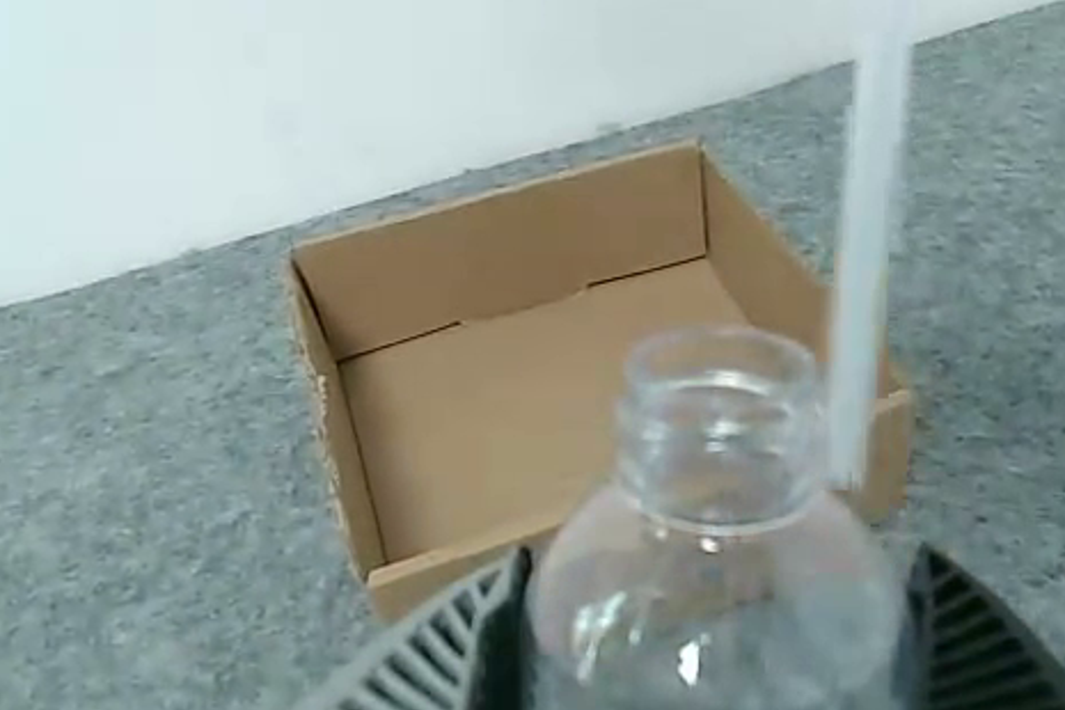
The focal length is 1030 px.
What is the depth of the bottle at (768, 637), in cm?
11.0
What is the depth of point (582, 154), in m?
0.58
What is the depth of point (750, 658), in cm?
10.4
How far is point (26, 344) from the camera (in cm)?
49.4
